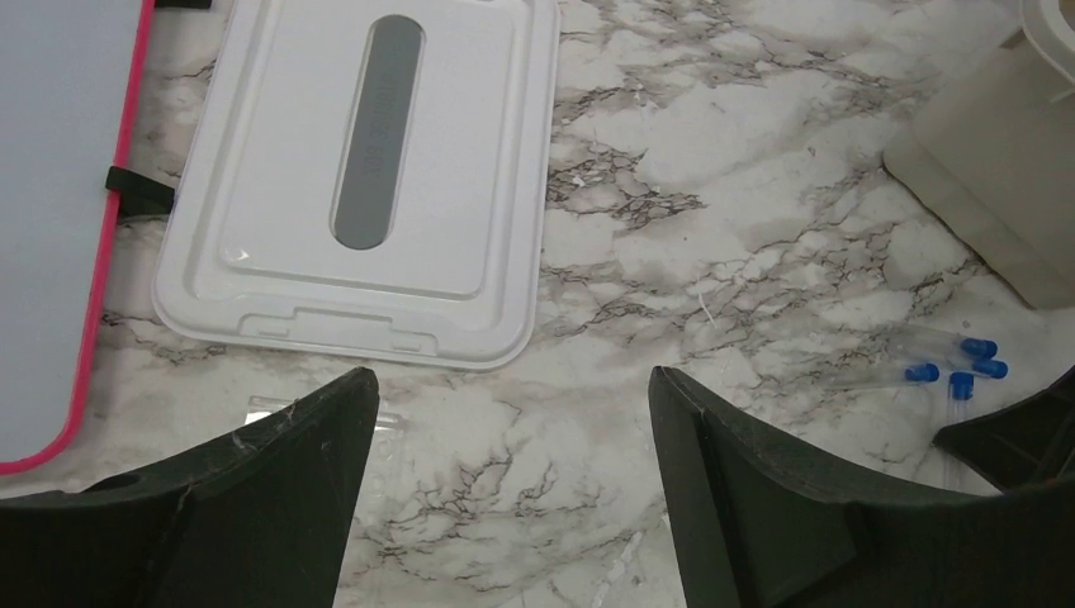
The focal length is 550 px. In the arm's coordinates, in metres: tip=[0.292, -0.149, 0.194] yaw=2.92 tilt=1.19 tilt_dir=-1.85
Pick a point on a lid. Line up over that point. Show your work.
Lid: pixel (353, 240)
Spot straight below the gripper: (478, 438)
Gap right in the picture ~ -0.078 m
Gap up in the picture ~ 0.111 m
Picture right, in the arm's axes = (cos(yaw), sin(yaw)) = (cos(2.92), sin(2.92)) = (-0.976, 0.220)
Picture up, in the arm's axes = (-sin(yaw), cos(yaw)) = (-0.220, -0.976)
Move = gap right * picture right + gap up * picture up = -0.078 * (-0.976, 0.220) + 0.111 * (-0.220, -0.976) = (0.052, -0.125) m
New position = tip + move = (0.292, -0.149) + (0.052, -0.125) = (0.344, -0.274) m
Length of the move = sqrt(0.052**2 + (-0.125)**2) = 0.135 m
Lined up before moving (within 0.02 m)? 0.135 >= 0.02, so no
